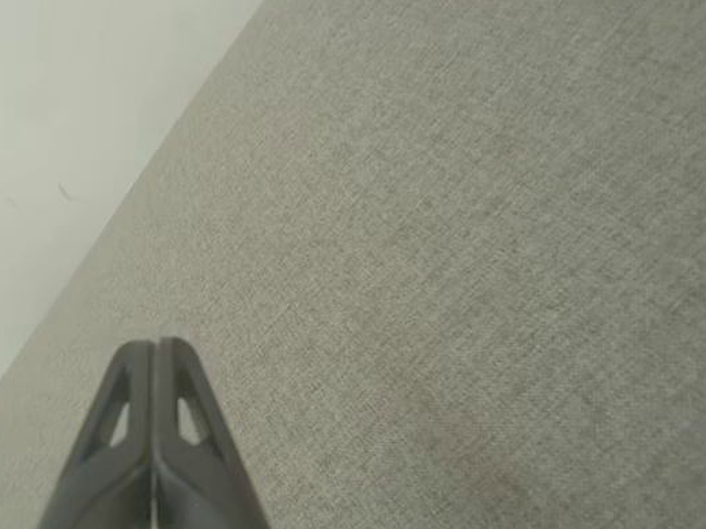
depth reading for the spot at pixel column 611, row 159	19.9 cm
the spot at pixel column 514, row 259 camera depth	20.0 cm
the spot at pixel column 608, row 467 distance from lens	15.6 cm
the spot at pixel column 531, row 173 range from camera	21.4 cm
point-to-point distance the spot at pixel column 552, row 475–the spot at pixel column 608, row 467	1.2 cm
